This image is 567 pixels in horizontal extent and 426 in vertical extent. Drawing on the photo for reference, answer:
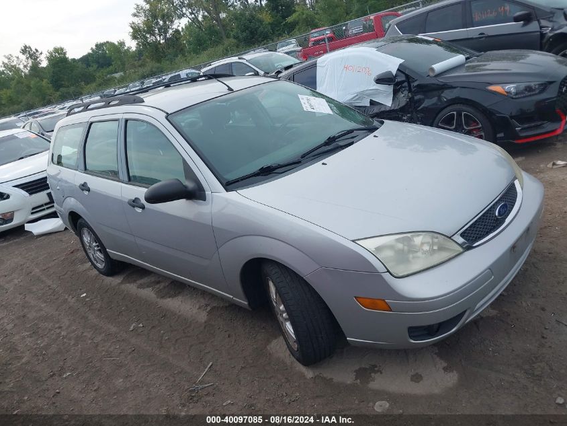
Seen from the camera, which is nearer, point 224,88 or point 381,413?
point 381,413

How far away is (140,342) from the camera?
12.9 feet

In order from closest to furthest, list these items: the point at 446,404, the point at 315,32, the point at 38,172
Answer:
the point at 446,404 < the point at 38,172 < the point at 315,32

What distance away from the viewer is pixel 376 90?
639 cm

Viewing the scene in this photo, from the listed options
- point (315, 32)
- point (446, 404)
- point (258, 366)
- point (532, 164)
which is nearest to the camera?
point (446, 404)

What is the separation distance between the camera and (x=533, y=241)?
309 centimetres

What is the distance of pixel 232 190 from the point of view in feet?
10.2

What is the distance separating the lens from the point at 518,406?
246 centimetres

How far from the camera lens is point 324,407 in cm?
275

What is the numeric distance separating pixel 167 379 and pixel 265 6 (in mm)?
54856

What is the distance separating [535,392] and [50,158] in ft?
17.0

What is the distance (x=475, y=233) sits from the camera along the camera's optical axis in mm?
2663

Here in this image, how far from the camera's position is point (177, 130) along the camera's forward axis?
348 centimetres

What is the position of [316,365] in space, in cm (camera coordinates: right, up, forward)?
(21, -96, 309)

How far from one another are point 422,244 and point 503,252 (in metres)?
0.50

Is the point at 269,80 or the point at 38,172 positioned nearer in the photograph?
the point at 269,80

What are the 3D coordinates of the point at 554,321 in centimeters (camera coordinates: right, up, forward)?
(165, -66, 298)

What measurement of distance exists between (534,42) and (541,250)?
17.5 feet

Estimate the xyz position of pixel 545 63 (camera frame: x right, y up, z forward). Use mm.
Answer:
(2986, 1697, 5553)

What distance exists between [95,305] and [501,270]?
374 cm

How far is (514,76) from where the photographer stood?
536 centimetres

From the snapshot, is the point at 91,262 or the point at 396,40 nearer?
the point at 91,262

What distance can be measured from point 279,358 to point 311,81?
4.90 meters
